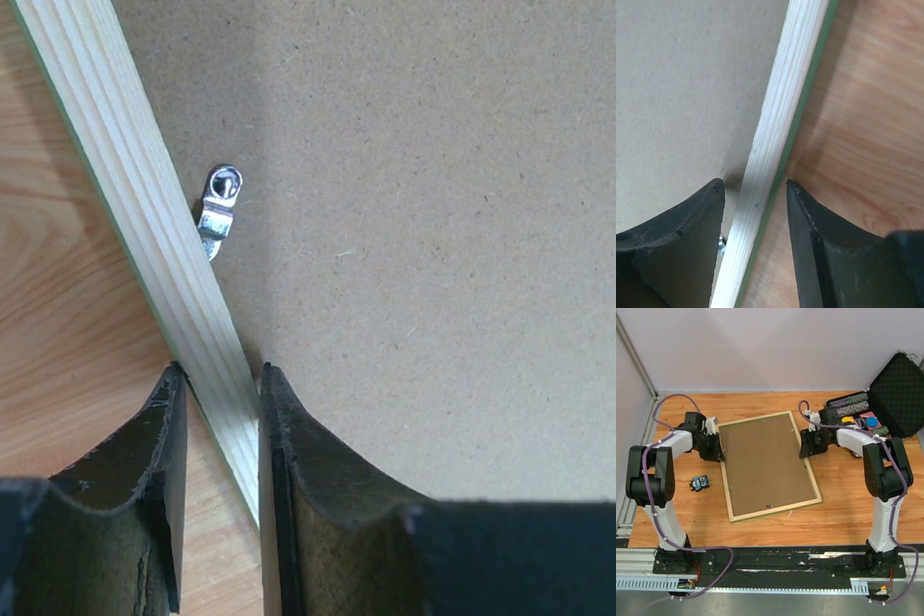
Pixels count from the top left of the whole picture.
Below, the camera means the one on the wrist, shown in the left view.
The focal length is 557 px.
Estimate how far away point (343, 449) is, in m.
0.092
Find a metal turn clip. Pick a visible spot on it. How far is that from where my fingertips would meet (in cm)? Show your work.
Where the fingertips would meet: at (225, 378), depth ≈ 14.9 cm
Metal turn clip: at (221, 205), depth ≈ 13.1 cm
Ahead = object depth - fingertip depth = 13.1 - 14.9 = -1.8 cm
Right of the fingertips ≈ -0.1 cm
Down from the fingertips ≈ -4.3 cm
Distance = √(ahead² + right² + down²) = √((-1.8)² + (-0.1)² + (-4.3)²) = 4.7 cm
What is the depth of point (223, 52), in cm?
11.8
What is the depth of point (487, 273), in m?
0.170
